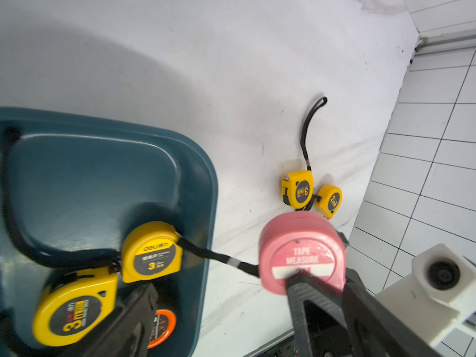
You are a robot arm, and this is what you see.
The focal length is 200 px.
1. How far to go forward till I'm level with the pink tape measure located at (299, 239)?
Approximately 1.3 inches.
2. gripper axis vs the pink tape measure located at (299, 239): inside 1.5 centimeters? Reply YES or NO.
NO
